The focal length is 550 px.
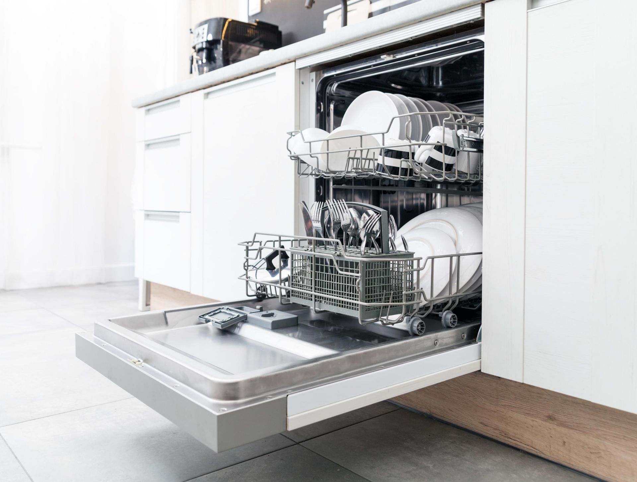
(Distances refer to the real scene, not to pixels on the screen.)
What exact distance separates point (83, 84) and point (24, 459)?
2.89 meters

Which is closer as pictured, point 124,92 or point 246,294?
point 246,294

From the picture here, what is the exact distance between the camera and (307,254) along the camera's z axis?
99cm

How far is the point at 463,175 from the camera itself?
1.21 m

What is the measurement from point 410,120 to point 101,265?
2.95 meters

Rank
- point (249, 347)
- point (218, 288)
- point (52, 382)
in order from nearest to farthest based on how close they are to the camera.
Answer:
point (249, 347), point (52, 382), point (218, 288)

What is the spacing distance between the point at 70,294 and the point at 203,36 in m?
1.76

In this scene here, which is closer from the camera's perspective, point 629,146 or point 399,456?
point 629,146

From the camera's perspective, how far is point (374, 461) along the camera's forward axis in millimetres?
1190

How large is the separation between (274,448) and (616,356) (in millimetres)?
736

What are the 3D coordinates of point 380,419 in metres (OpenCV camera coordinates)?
(0.16, 0.47, 1.43)

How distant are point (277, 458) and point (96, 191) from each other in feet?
9.36

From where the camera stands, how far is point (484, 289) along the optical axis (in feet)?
3.58

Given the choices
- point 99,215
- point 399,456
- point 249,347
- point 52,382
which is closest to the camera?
point 249,347

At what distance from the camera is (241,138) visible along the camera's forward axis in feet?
5.94

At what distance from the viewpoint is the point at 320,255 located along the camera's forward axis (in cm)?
95

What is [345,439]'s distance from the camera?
1.31 metres

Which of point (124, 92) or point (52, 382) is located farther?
point (124, 92)

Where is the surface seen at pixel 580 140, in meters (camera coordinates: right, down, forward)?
(0.45, -0.17, 0.95)

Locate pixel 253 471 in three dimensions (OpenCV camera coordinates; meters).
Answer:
(-0.13, 0.48, 1.13)

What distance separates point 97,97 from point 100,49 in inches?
12.0

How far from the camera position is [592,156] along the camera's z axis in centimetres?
93

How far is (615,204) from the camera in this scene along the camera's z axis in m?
0.91
